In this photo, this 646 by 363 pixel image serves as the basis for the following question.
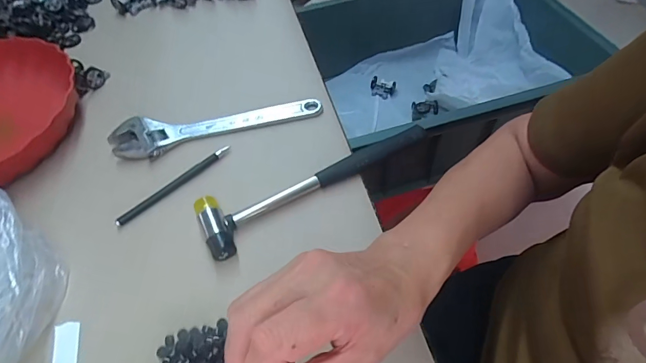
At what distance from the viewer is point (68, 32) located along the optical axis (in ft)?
1.950

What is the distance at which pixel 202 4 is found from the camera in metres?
0.626

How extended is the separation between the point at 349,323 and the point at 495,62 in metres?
0.760

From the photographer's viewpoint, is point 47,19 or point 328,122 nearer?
point 328,122

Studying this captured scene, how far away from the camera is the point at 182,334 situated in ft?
1.056

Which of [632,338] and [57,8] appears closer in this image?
[632,338]

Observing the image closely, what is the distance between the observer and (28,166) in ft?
1.409

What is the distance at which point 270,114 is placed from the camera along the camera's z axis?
45.7 centimetres

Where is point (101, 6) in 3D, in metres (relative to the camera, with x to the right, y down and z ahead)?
(-0.347, -0.274, 0.616)

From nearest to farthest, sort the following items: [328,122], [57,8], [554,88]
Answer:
[328,122]
[554,88]
[57,8]

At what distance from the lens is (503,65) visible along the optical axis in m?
0.793

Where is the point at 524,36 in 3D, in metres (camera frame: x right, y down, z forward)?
(0.374, -0.270, 0.730)

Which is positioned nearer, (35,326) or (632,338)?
(632,338)

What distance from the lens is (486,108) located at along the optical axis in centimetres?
54.5

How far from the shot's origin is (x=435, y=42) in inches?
33.49

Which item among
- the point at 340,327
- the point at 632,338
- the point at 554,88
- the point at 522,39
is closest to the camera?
the point at 340,327

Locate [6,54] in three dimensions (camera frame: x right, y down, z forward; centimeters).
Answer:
(-41.0, -16.4, 50.8)

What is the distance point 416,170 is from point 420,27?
335 mm

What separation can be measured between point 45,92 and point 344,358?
1.680 ft

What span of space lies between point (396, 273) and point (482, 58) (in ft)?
2.304

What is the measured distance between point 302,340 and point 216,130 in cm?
32.8

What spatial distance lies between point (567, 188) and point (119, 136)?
47.4 cm

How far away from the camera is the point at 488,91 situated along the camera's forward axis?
0.720m
